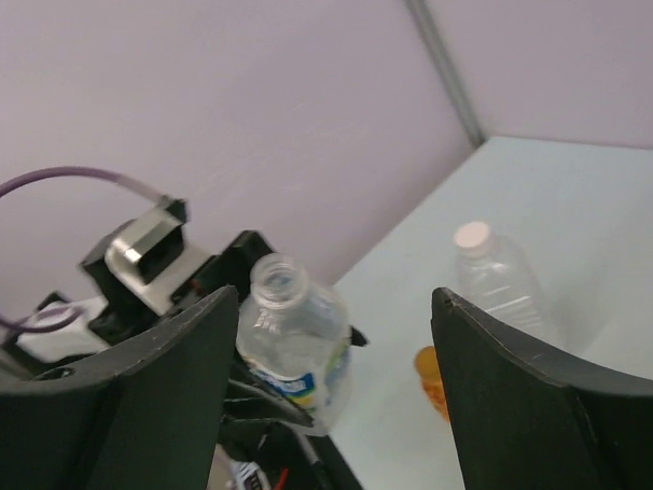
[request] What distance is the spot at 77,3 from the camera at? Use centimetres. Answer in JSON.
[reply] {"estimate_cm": 64.5}
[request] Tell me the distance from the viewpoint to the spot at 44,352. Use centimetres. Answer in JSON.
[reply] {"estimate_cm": 51.4}
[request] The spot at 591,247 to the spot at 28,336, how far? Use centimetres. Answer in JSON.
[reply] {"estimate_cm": 76.9}
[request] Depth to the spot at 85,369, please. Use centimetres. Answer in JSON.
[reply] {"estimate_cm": 7.8}
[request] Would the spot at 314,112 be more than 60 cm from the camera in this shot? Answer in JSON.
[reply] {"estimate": true}
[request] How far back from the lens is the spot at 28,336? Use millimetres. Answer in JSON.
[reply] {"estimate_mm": 519}
